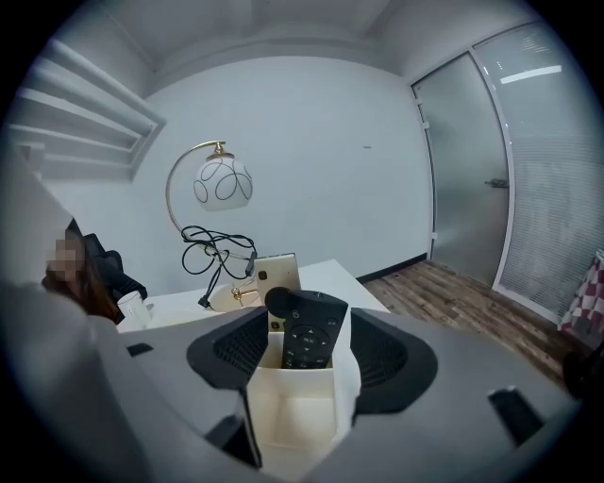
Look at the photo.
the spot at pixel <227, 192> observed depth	9.8 in.
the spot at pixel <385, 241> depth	54.8 in.
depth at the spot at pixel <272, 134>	38.5 in.
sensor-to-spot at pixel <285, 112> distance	37.3 in.
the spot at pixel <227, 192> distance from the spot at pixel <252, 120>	44.9 in.
